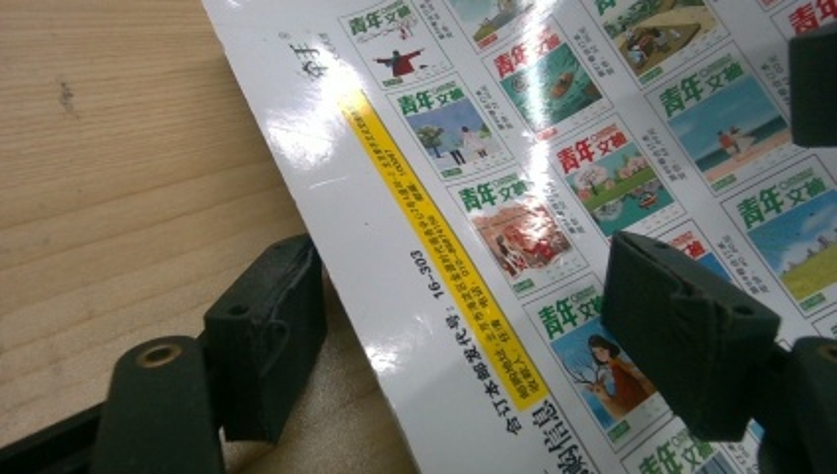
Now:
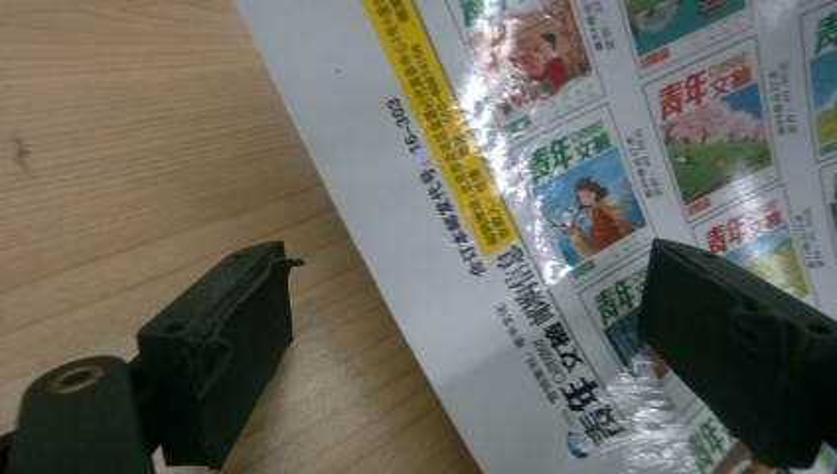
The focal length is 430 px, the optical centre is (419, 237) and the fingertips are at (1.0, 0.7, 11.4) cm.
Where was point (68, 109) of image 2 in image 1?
[108, 58]
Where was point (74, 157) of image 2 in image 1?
[113, 101]
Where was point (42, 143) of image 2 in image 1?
[84, 87]
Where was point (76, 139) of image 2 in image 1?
[115, 85]
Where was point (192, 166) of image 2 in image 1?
[222, 115]
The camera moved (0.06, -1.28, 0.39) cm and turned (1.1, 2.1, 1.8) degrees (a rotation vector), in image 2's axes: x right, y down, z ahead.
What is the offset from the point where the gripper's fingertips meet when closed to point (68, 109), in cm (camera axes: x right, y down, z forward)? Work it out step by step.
In image 1: (108, 58)
Lens distortion: small
Without the rotation = (108, 58) rotated by (-1.1, -2.1, -1.8) degrees = (80, 73)
Shift in y = 73 - 109 = -36 px
Pixels from centre = 73 - 237 = -164 px
Depth = (focal length · move down - pixels from centre · move ahead) / shift = (430 · (-1.28) - (-164) · 0.39) / (-36) = (-550.4 - (-63.96)) / (-36) = -486.44 / (-36) = 13.5 cm
Right of the camera ≈ -11.2 cm
Down from the camera ≈ -4.1 cm
From the fingertips = (right, down, depth) - fingertips = (-11.2, -4.1, 13.5) - (1.0, 0.7, 11.4) = (-12.2, -4.8, 2.1) cm
Would the fingertips close on that exact spot? no
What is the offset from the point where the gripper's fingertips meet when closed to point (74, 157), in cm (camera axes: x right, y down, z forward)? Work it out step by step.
In image 1: (113, 101)
Lens distortion: small
Without the rotation = (113, 101) rotated by (-1.1, -2.1, -1.8) degrees = (86, 117)
Shift in y = 117 - 157 = -40 px
Pixels from centre = 117 - 237 = -120 px
Depth = (focal length · move down - pixels from centre · move ahead) / shift = (430 · (-1.28) - (-120) · 0.39) / (-40) = (-550.4 - (-46.8)) / (-40) = -503.6 / (-40) = 12.6 cm
Right of the camera = (x - centre x) · depth / focal length = (74 - 419) · 12.6 / 430 = -10.1 cm
Down from the camera = (y - centre y) · depth / focal length = (157 - 237) · 12.6 / 430 = -2.3 cm
From the fingertips = (right, down, depth) - fingertips = (-10.1, -2.3, 12.6) - (1.0, 0.7, 11.4) = (-11.1, -3.0, 1.2) cm
Would the fingertips close on that exact spot? no
